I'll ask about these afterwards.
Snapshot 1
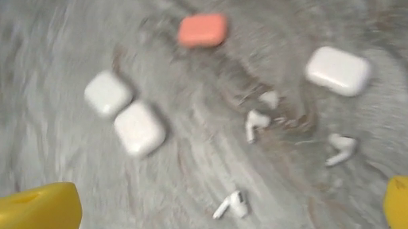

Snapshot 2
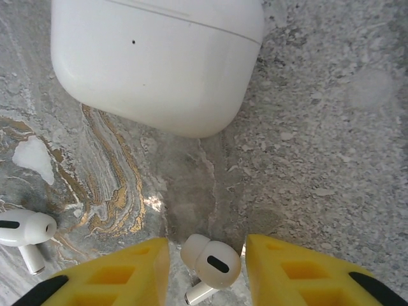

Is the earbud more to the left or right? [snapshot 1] right
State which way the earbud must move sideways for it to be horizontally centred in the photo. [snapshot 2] right
